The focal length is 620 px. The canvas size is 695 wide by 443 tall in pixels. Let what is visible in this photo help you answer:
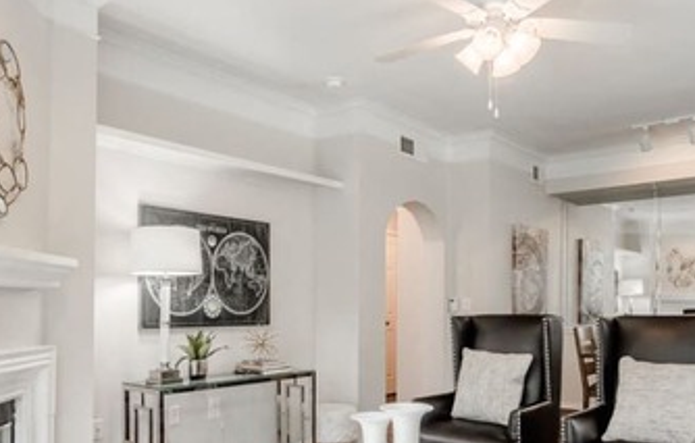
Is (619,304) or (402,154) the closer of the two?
(402,154)

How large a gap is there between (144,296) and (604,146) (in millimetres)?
4240

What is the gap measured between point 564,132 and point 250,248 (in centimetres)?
284

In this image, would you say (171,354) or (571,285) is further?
(571,285)

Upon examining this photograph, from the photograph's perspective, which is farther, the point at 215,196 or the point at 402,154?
the point at 402,154

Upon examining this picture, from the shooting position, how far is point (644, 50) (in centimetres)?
360

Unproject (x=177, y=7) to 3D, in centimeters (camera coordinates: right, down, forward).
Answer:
(-83, -104, 332)

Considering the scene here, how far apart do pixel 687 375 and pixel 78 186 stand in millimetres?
2986

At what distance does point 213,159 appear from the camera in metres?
3.82

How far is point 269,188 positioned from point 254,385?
4.58 feet

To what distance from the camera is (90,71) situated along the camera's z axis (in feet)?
10.3

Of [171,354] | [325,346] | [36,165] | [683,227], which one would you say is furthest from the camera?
[683,227]

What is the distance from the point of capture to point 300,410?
439 cm

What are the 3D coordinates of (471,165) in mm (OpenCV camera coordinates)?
(1104, -478, 5493)

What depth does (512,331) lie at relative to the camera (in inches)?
142

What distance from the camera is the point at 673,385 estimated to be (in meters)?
2.74

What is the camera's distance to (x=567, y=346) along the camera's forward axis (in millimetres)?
6340

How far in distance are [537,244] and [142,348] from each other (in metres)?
3.77

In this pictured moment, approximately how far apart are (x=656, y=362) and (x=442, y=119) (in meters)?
2.72

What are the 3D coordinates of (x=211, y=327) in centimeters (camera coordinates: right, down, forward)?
(-87, 70, 406)

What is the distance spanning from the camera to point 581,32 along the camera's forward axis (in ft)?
8.76

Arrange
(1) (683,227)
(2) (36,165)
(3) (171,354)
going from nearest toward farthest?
(2) (36,165), (3) (171,354), (1) (683,227)

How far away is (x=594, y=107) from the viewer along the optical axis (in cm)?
462
